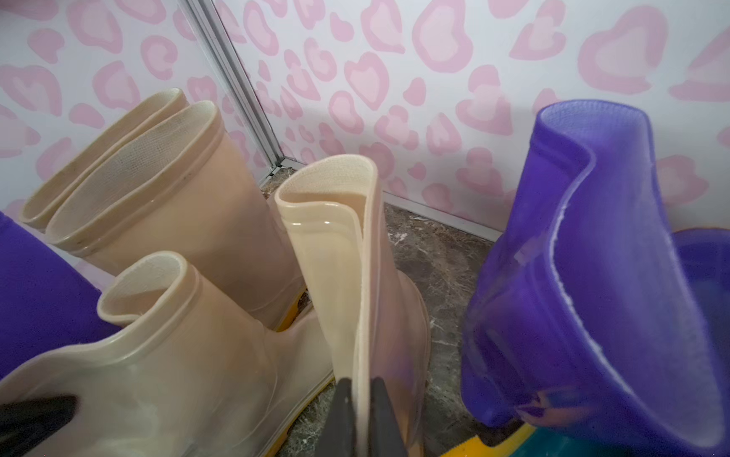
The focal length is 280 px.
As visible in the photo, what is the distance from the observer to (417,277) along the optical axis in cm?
41.9

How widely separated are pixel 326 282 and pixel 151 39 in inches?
19.99

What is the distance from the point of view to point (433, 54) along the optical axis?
33.0 cm

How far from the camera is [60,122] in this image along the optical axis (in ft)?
1.24

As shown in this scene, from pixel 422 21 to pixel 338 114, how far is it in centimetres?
20.0

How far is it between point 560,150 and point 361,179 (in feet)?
0.36

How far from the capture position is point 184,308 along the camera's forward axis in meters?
0.16

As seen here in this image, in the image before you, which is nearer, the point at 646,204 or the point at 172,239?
the point at 646,204

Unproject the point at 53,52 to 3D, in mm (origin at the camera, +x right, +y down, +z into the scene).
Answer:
(-402, -211, 353)

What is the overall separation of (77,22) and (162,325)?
1.497 ft

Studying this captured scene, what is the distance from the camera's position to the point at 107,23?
38.5 centimetres

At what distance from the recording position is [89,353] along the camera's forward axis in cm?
12.9

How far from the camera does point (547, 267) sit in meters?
0.11

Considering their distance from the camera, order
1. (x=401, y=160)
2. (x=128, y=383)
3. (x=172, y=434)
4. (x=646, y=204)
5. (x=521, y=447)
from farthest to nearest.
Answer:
1. (x=401, y=160)
2. (x=521, y=447)
3. (x=172, y=434)
4. (x=128, y=383)
5. (x=646, y=204)

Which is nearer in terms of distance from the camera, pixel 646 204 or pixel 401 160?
pixel 646 204

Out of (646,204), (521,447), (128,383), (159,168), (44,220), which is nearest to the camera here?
(646,204)

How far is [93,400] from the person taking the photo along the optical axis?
142 mm

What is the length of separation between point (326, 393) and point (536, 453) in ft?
0.73

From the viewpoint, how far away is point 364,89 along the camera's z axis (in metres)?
0.41

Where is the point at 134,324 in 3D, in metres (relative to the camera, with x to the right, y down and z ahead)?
(-0.117, 0.045, 0.138)

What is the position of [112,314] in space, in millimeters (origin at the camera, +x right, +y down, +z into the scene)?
(-157, 50, 169)

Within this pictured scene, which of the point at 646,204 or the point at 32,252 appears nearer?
the point at 646,204

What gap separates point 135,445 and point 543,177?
290 mm
